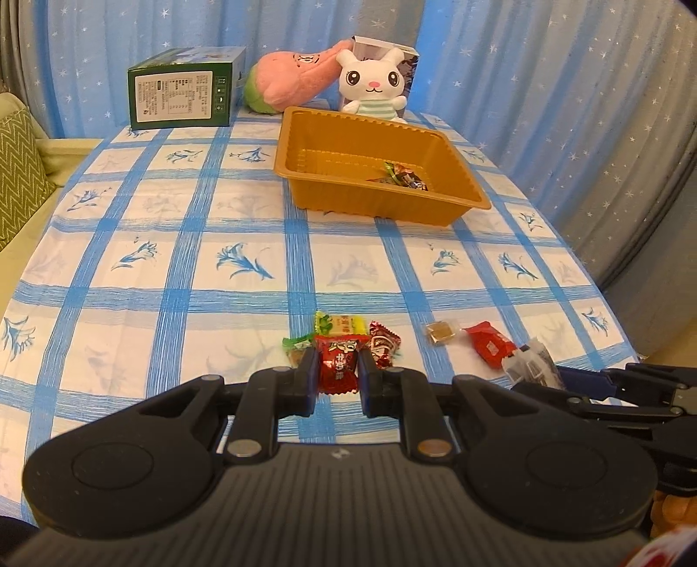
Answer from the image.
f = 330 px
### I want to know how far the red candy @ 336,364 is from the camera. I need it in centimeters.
About 14.3 centimeters.

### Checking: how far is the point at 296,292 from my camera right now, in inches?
12.3 inches from the camera.

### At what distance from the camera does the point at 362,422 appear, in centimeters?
23.5 centimeters or so.

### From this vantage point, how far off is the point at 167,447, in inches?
Estimated at 2.1 inches.

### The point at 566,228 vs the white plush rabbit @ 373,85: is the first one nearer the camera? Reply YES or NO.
NO

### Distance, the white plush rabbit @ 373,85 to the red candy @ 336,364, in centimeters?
It's about 54.4 centimeters.

